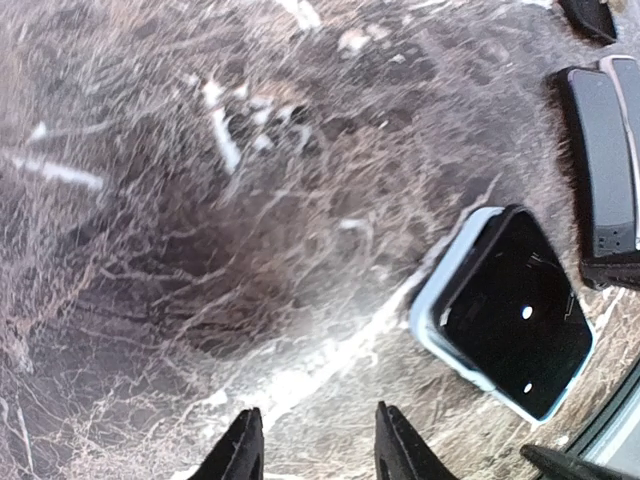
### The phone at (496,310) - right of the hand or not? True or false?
True.

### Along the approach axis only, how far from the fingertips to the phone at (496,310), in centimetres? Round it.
5 cm.

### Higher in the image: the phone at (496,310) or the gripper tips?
The phone at (496,310).

